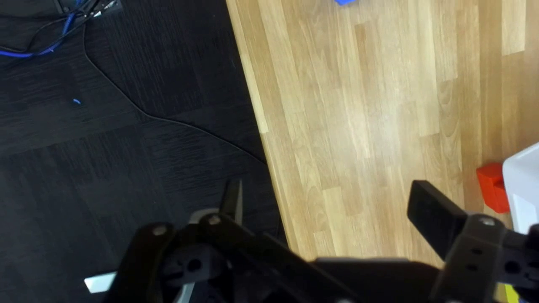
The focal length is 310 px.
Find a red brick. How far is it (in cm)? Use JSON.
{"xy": [492, 185], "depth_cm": 40.2}
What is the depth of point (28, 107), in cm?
123.9
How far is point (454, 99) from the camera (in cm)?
39.9
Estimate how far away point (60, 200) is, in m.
1.373
